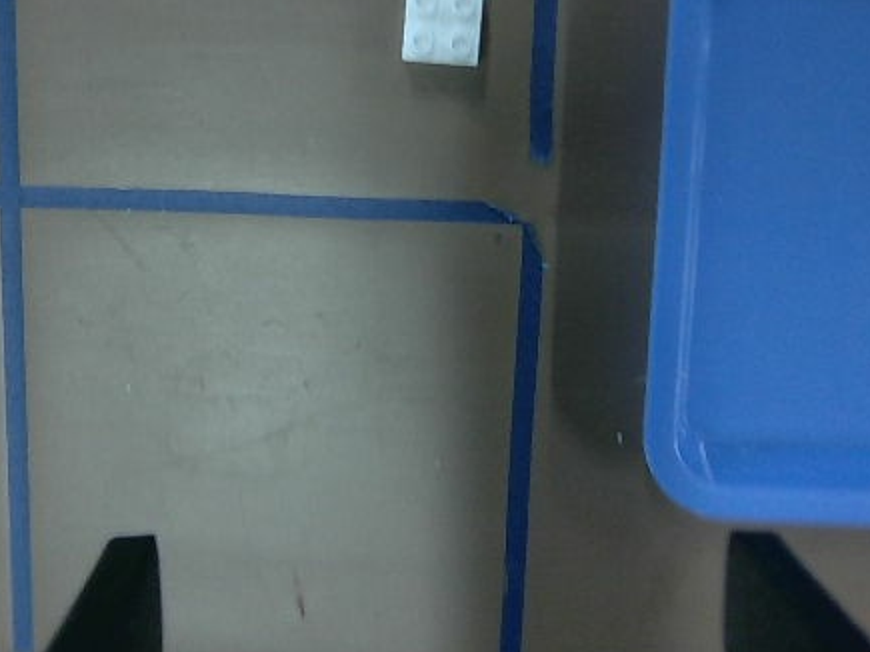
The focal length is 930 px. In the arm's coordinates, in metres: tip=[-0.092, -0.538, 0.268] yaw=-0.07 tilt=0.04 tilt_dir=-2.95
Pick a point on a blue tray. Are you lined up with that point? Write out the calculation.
Blue tray: at (831, 323)
Going straight down, the gripper lands at: (429, 265)
Error right in the picture ≈ 0.179 m
Error up in the picture ≈ -0.029 m
Picture right, in the arm's axes = (cos(yaw), sin(yaw)) = (cos(-0.07), sin(-0.07)) = (0.998, -0.070)
Picture up, in the arm's axes = (-sin(yaw), cos(yaw)) = (0.070, 0.998)
Move = error right × picture right + error up × picture up = 0.179 × (0.998, -0.070) + (-0.029) × (0.070, 0.998) = (0.177, -0.041) m
New position = tip + move = (-0.092, -0.538) + (0.177, -0.041) = (0.085, -0.579) m
Length of the move = √(0.177² + (-0.041)²) = 0.182 m
Lined up (within 0.02 m)? 0.182 ≥ 0.02, so no
